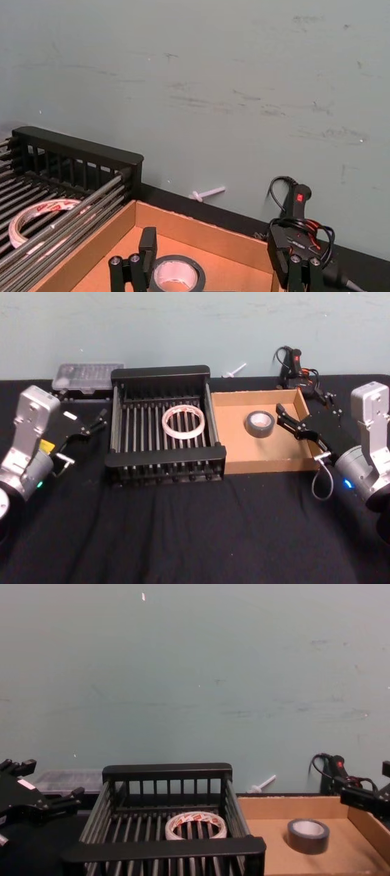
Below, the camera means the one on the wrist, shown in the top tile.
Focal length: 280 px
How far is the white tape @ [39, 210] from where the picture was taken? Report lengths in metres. The white tape @ [39, 210] sits about 0.358 m away.
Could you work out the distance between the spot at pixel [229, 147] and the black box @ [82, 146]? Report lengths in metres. My estimate is 0.212 m.
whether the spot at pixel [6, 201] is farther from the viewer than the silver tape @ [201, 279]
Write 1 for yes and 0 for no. 1
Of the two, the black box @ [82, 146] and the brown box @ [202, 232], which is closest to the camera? I'd say the brown box.
